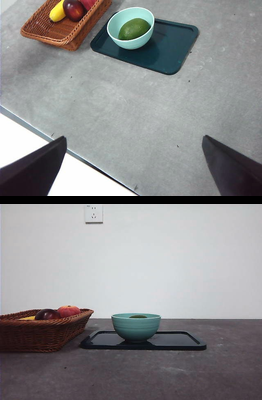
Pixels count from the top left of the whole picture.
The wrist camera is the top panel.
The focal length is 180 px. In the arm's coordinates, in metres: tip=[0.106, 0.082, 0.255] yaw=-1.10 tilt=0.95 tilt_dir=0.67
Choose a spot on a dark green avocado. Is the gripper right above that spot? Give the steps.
Dark green avocado: at (133, 28)
Going straight down, the gripper lands at: (169, 185)
Offset right in the image ≈ -0.049 m
Offset up in the image ≈ 0.351 m
Image right, in the arm's axes = (cos(yaw), sin(yaw)) = (cos(-1.10), sin(-1.10)) = (0.454, -0.891)
Image up, in the arm's axes = (-sin(yaw), cos(yaw)) = (0.891, 0.454)
Move = offset right · image right + offset up · image up = -0.049 · (0.454, -0.891) + 0.351 · (0.891, 0.454) = (0.290, 0.203) m
Target = tip + move = (0.106, 0.082) + (0.290, 0.203) = (0.396, 0.285) m
Distance to move = √(0.290² + 0.203²) = 0.354 m
Lined up (within 0.02 m)? 0.354 ≥ 0.02, so no
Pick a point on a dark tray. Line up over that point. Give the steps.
Dark tray: at (172, 45)
Going straight down, the gripper lands at: (169, 185)
Offset right in the image ≈ 0.037 m
Offset up in the image ≈ 0.324 m
Image right, in the arm's axes = (cos(yaw), sin(yaw)) = (cos(-1.10), sin(-1.10)) = (0.454, -0.891)
Image up, in the arm's axes = (-sin(yaw), cos(yaw)) = (0.891, 0.454)
Move = offset right · image right + offset up · image up = 0.037 · (0.454, -0.891) + 0.324 · (0.891, 0.454) = (0.305, 0.114) m
Target = tip + move = (0.106, 0.082) + (0.305, 0.114) = (0.411, 0.196) m
Distance to move = √(0.305² + 0.114²) = 0.326 m
Lined up already (within 0.02 m)? 0.326 ≥ 0.02, so no
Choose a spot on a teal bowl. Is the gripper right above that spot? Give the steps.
Teal bowl: at (112, 24)
Going straight down, the gripper lands at: (169, 185)
Offset right in the image ≈ -0.106 m
Offset up in the image ≈ 0.377 m
Image right, in the arm's axes = (cos(yaw), sin(yaw)) = (cos(-1.10), sin(-1.10)) = (0.454, -0.891)
Image up, in the arm's axes = (-sin(yaw), cos(yaw)) = (0.891, 0.454)
Move = offset right · image right + offset up · image up = -0.106 · (0.454, -0.891) + 0.377 · (0.891, 0.454) = (0.288, 0.266) m
Target = tip + move = (0.106, 0.082) + (0.288, 0.266) = (0.394, 0.348) m
Distance to move = √(0.288² + 0.266²) = 0.392 m
Lined up (within 0.02 m)? 0.392 ≥ 0.02, so no
